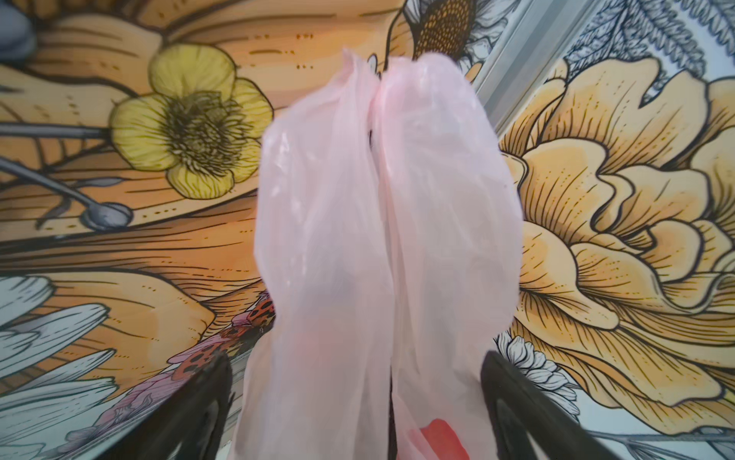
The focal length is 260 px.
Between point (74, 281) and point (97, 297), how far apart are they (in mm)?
17

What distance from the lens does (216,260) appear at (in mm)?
168

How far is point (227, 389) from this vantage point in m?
0.085

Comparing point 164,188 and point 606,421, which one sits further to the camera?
point 606,421

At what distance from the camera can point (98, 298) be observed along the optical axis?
13.3cm

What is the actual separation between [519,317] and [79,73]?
353 millimetres

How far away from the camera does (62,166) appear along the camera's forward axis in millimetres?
87

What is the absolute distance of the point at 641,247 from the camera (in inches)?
7.72

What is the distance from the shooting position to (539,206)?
0.239m

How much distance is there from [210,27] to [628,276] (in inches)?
12.13

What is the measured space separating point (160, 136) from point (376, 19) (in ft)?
0.346

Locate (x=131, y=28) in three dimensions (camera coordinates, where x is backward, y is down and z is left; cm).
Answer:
(-7.6, -5.3, 6.7)

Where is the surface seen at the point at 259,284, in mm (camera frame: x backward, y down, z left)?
(-225, 51, 86)

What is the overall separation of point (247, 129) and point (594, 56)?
9.77 inches

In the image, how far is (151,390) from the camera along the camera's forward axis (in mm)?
237

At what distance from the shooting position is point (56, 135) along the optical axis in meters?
0.081

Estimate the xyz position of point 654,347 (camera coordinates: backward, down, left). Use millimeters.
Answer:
(-204, 93, -234)

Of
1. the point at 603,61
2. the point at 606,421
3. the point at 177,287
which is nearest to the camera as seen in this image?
the point at 177,287

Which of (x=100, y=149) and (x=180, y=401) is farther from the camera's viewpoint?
(x=100, y=149)

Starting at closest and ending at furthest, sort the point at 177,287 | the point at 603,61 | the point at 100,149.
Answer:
the point at 100,149 → the point at 177,287 → the point at 603,61

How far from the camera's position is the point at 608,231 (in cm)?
20.8

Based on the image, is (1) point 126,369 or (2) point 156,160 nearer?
(2) point 156,160

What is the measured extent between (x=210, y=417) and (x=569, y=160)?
0.280 metres
